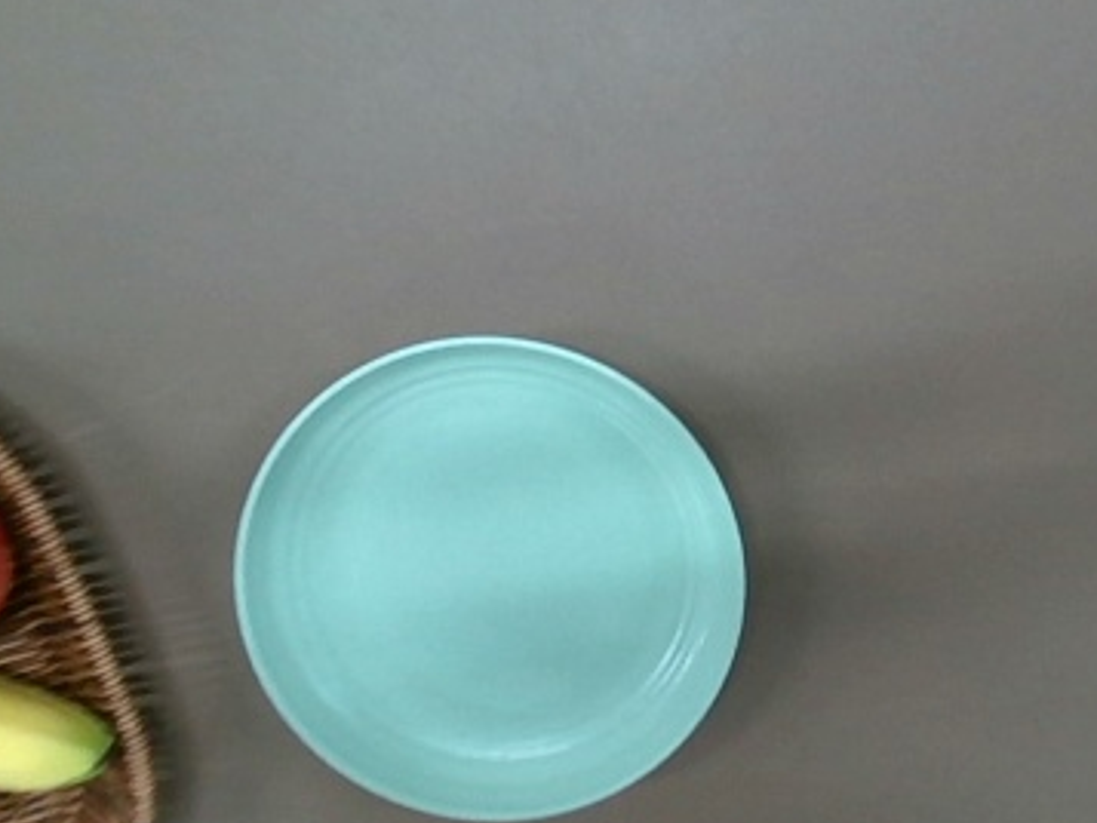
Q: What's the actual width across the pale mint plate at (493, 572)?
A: 19.8 centimeters.
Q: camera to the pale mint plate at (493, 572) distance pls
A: 48.3 centimeters.
